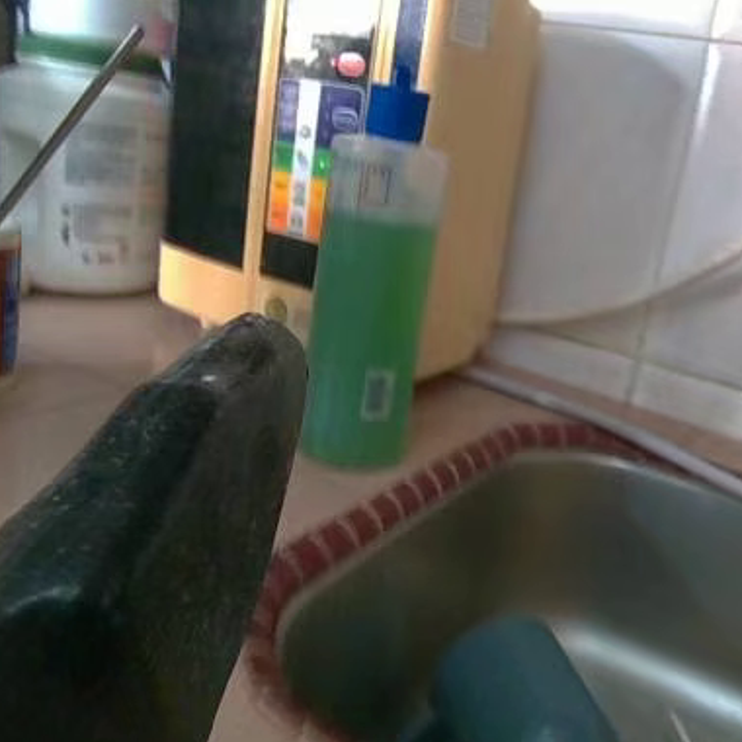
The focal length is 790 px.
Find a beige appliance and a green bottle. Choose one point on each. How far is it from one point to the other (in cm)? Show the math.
Beige appliance: at (475, 104), depth ≈ 49.8 cm
Green bottle: at (370, 299), depth ≈ 39.4 cm
Gap across the image ≈ 13.6 cm
Depth gap = 49.8 − 39.4 = 10.4 cm
Total distance = √(gap across the image² + depth gap²) = √(13.6² + 10.4²) = 17.1 cm
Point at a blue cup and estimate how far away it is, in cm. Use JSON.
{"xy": [520, 711], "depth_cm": 39.9}
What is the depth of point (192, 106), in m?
0.55
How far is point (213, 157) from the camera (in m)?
0.54
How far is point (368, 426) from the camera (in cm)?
41.0
